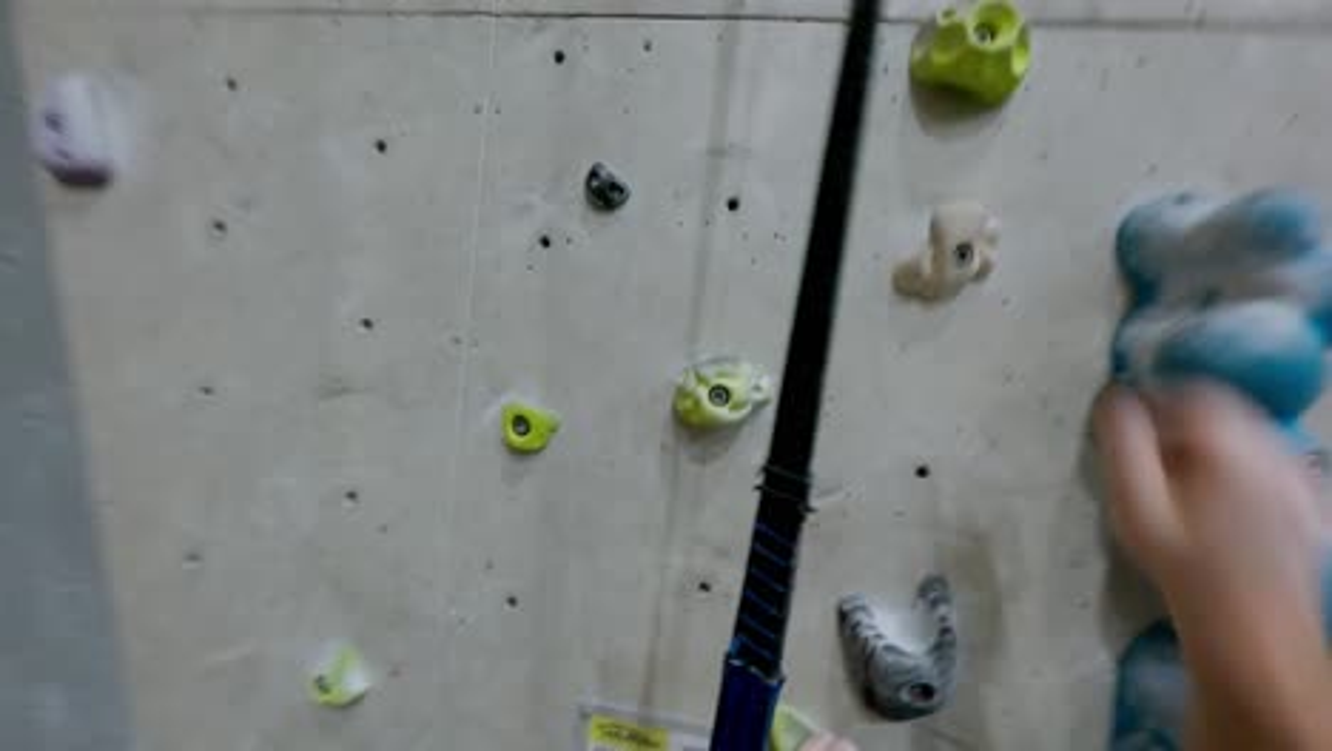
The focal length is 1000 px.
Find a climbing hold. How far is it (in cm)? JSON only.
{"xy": [906, 658], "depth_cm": 104.3}
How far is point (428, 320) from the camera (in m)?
1.092
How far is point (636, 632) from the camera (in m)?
1.123
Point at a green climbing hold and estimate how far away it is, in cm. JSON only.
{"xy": [721, 393], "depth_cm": 102.5}
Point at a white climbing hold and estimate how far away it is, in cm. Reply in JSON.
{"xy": [75, 132], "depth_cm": 109.0}
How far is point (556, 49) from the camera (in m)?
1.010
